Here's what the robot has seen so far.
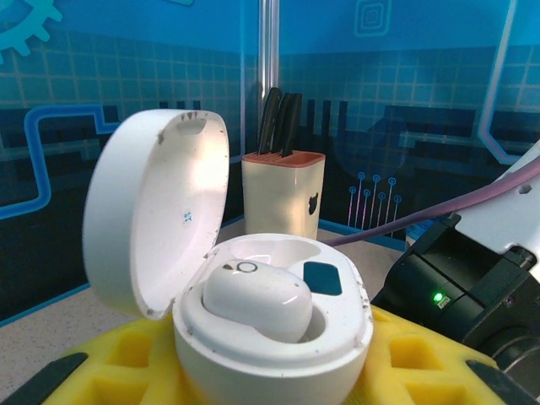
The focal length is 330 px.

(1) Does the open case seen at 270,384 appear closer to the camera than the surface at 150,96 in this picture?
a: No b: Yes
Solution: b
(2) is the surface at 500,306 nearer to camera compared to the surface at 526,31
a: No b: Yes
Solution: b
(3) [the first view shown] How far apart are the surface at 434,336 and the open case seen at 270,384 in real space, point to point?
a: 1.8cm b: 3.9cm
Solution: b
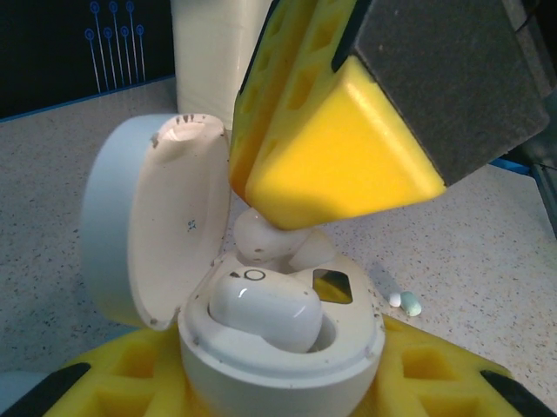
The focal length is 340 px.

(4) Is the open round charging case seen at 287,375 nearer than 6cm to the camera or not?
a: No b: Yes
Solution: b
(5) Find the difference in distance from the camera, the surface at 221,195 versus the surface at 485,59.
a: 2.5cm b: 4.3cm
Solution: a
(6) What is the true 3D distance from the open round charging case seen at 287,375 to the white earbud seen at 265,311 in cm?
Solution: 1.0cm
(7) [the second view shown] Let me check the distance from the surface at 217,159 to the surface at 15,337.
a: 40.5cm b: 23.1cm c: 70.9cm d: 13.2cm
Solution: b
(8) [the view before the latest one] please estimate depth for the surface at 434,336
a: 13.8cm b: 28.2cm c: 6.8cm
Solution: c
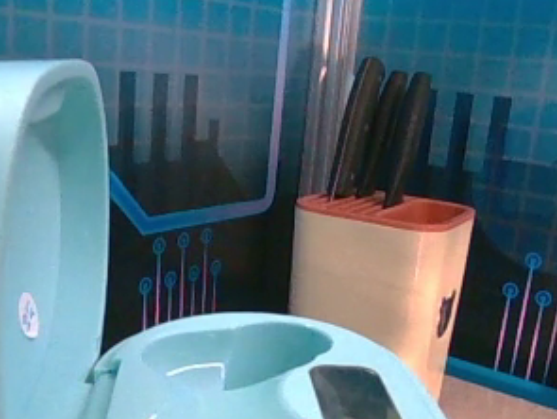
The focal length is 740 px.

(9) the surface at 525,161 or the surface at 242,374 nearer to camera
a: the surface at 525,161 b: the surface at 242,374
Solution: b
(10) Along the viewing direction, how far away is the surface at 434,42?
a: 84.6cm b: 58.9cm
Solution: a
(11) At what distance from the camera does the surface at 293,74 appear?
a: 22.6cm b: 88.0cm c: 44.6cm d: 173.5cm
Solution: b
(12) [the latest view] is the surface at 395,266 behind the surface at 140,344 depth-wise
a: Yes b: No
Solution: a
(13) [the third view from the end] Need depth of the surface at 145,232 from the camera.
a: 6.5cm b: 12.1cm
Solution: a
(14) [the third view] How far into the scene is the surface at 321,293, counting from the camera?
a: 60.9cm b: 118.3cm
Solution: a
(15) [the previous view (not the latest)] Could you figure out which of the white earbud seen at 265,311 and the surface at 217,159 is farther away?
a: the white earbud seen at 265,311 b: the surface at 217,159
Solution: b
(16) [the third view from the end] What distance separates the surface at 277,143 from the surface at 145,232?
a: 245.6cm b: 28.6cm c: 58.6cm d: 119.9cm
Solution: c
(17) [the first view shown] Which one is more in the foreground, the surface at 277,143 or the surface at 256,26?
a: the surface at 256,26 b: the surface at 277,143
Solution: b
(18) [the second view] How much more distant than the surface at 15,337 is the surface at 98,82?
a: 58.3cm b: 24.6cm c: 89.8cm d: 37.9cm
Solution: d
